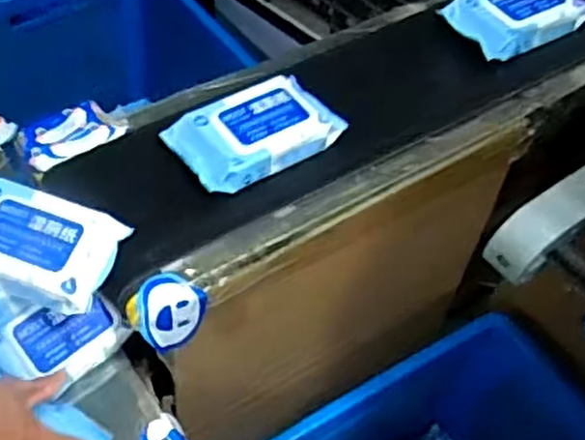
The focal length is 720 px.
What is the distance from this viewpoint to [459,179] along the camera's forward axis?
948 millimetres

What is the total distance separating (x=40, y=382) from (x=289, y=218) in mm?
308

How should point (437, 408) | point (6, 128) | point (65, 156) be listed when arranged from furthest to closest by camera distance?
point (437, 408) → point (6, 128) → point (65, 156)

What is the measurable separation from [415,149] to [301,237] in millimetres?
175

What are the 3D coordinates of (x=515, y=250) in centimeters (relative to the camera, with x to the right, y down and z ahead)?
(20.1, 2.9, 69.0)

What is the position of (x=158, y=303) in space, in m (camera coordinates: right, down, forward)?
(-0.131, 0.081, 0.688)

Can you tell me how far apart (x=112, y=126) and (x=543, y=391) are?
779 millimetres

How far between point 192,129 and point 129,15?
93.0 cm

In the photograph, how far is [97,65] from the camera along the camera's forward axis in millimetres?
1641

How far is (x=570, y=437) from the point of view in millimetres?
1148

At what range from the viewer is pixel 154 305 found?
687mm

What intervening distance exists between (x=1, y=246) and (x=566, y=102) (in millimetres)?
718

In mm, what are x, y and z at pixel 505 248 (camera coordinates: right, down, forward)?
(193, 27, 694)

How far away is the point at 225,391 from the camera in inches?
37.50

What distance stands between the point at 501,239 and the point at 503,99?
0.297 m

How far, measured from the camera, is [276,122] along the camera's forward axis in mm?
801

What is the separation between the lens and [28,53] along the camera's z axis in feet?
5.277

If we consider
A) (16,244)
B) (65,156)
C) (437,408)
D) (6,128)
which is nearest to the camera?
(16,244)

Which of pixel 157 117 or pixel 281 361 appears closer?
pixel 157 117

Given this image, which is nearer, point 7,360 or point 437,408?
point 7,360

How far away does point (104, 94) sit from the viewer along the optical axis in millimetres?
1658

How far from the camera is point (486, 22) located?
3.159ft

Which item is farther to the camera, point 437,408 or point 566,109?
point 437,408
